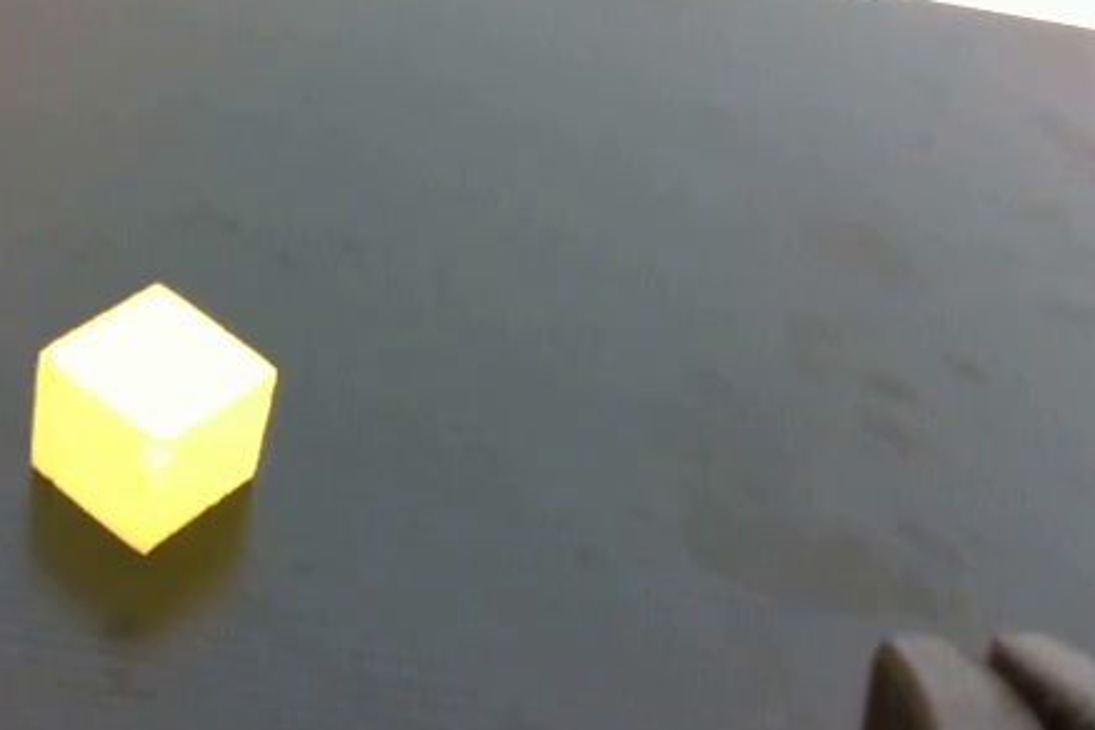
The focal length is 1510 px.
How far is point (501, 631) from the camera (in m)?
0.336
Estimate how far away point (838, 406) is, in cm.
41.9
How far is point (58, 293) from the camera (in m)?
0.381
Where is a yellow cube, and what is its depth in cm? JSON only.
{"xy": [153, 401], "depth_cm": 31.6}
